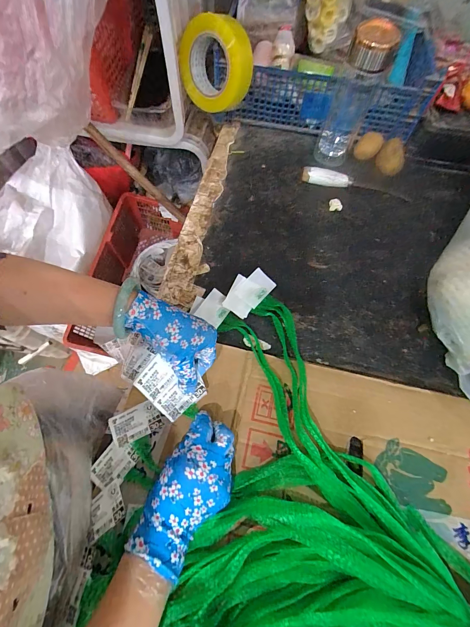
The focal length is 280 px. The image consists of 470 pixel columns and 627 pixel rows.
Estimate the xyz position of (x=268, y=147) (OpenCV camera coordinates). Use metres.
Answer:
(0.066, -0.327, 0.562)

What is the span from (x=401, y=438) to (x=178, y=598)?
30.9 centimetres

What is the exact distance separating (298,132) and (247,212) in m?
0.219

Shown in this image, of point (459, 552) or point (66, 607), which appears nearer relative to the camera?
point (66, 607)

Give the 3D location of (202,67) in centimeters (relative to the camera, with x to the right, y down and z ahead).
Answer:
(-5.8, -43.0, 49.9)

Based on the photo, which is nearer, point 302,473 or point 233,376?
point 302,473

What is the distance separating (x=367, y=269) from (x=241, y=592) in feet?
1.461

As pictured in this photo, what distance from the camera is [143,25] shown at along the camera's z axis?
597 millimetres

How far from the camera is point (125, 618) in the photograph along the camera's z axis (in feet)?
0.764

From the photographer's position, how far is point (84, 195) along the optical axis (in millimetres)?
721

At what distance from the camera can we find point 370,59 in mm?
395

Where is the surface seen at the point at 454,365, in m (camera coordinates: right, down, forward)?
(0.296, 0.069, 0.383)

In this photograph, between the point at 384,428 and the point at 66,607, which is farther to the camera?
the point at 384,428

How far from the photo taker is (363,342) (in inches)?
16.75

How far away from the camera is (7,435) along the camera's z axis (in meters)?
0.208

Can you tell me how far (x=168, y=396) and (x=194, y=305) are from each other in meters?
0.138

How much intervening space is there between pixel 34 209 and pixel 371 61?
2.466ft

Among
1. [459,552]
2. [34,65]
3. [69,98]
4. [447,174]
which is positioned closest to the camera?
[459,552]

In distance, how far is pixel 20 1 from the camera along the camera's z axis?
0.355m

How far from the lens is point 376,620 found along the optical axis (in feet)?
0.842

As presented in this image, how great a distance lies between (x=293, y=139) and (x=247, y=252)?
0.924ft

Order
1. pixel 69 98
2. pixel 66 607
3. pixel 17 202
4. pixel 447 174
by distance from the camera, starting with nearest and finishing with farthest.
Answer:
1. pixel 66 607
2. pixel 69 98
3. pixel 447 174
4. pixel 17 202

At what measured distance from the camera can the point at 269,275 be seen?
45.7cm
